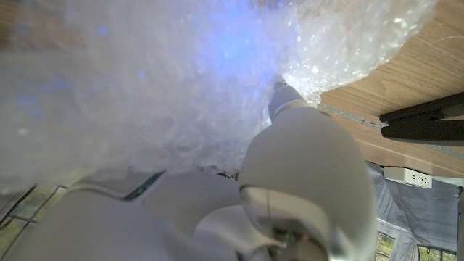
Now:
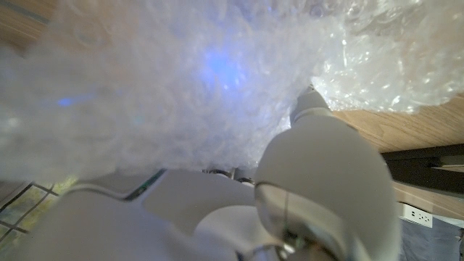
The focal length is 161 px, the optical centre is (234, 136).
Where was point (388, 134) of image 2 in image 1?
[391, 91]
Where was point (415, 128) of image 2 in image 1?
[417, 80]
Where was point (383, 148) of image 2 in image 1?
[384, 108]
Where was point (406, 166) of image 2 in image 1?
[408, 123]
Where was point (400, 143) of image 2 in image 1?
[402, 100]
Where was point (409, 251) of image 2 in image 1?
[409, 212]
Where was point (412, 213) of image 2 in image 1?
[412, 176]
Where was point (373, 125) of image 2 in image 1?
[375, 82]
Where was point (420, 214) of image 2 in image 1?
[419, 176]
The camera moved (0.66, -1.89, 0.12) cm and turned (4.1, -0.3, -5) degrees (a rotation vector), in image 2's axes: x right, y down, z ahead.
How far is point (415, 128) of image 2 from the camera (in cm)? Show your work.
Match in image 1: (417, 80)
Lens distortion: small, but non-square pixels can throw off triangulation
Depth ≈ 18.6 cm
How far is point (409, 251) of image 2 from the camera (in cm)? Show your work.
Match in image 1: (409, 212)
Lens distortion: small, but non-square pixels can throw off triangulation
Depth ≈ 60.7 cm
